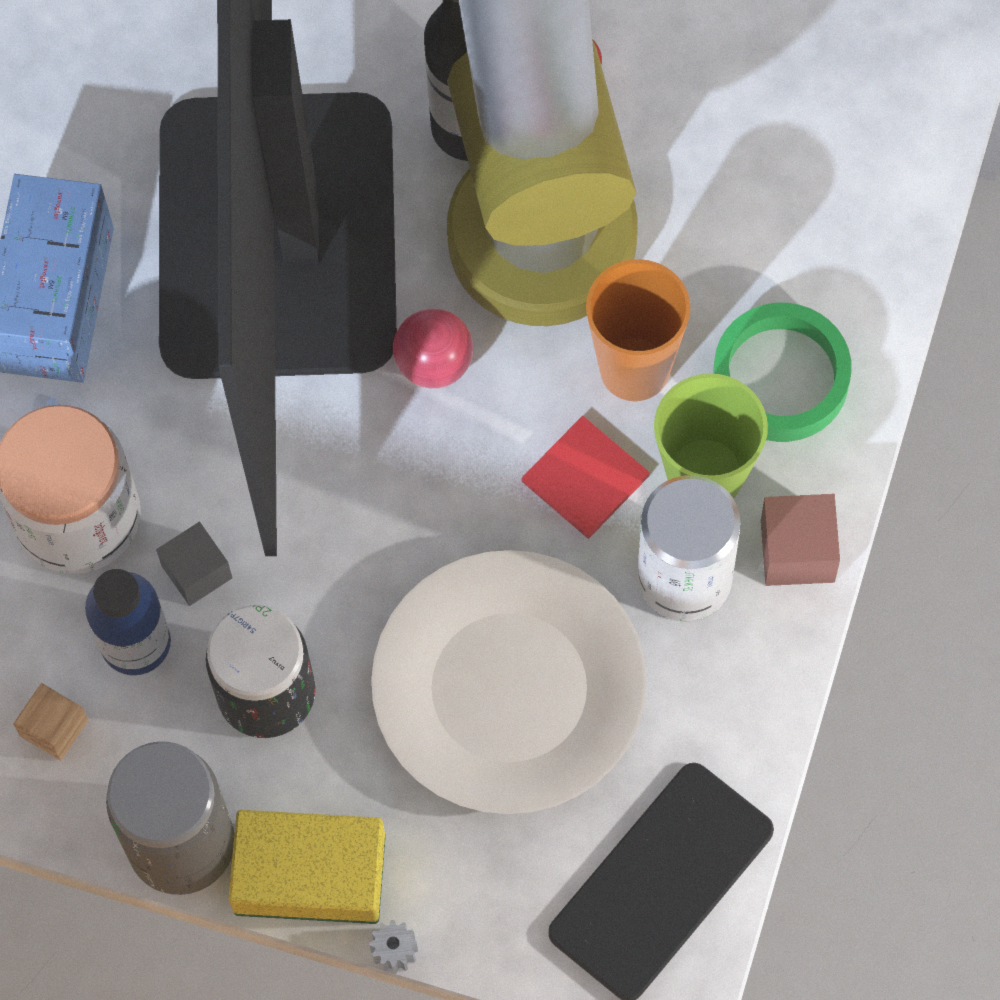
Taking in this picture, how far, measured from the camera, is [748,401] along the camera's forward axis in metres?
2.363

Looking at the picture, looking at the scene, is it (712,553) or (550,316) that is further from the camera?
(550,316)

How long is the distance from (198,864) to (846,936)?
43.62 inches

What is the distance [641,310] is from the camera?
7.964 feet

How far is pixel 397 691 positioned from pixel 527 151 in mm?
385

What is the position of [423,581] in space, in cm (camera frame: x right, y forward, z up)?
(-5.3, 238.9, -5.6)

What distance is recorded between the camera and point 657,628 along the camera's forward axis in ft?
7.860

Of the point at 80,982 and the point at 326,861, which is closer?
the point at 326,861

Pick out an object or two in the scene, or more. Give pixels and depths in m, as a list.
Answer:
- jar (68, 489): 2.319 m
- ball (433, 348): 2.411 m

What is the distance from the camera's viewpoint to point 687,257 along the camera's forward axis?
98.06 inches

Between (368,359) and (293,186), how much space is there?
15.8 centimetres

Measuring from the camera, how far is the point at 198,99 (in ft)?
8.297

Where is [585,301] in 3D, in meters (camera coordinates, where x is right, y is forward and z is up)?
(0.061, 2.447, 0.141)

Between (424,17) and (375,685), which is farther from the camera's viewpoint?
(424,17)

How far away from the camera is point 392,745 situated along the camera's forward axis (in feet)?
7.707

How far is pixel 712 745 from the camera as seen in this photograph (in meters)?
2.367

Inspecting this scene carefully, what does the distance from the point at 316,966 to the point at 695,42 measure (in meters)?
1.081

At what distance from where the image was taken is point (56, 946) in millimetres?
3244
